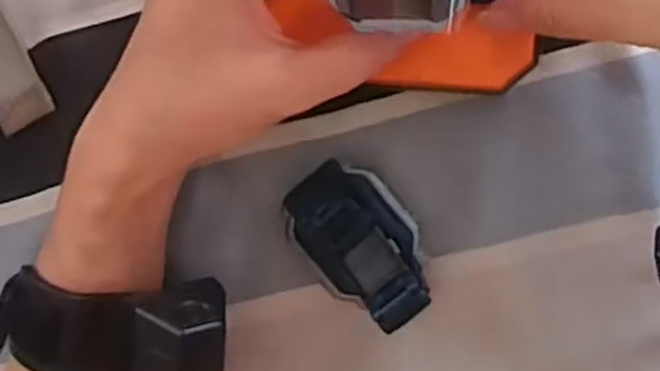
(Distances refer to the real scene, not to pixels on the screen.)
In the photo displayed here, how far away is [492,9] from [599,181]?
0.084 metres

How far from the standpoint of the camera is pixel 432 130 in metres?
0.318

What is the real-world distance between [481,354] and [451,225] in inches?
2.07

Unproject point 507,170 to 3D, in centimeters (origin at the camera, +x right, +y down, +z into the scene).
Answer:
(7.0, -0.6, 31.7)

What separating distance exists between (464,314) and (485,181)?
0.054 metres

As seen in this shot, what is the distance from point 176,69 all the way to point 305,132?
80 millimetres

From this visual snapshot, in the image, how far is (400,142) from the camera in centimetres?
32.0

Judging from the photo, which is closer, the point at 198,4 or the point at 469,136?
the point at 198,4

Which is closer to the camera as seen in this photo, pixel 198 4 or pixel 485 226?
pixel 198 4

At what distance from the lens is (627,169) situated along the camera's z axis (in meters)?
0.306

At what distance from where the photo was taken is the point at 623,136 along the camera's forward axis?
30.6 cm

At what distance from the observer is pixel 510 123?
1.033 feet

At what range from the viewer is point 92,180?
0.286m

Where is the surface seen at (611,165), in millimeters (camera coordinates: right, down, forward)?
(108, -8, 308)

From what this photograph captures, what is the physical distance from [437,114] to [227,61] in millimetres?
95

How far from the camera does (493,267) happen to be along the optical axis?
32.0 cm

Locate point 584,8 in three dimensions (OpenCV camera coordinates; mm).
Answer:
(78, -54, 246)

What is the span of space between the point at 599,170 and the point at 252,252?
141 millimetres

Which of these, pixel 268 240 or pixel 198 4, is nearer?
pixel 198 4

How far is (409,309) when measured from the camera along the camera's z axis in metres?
0.293

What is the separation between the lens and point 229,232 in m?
0.335
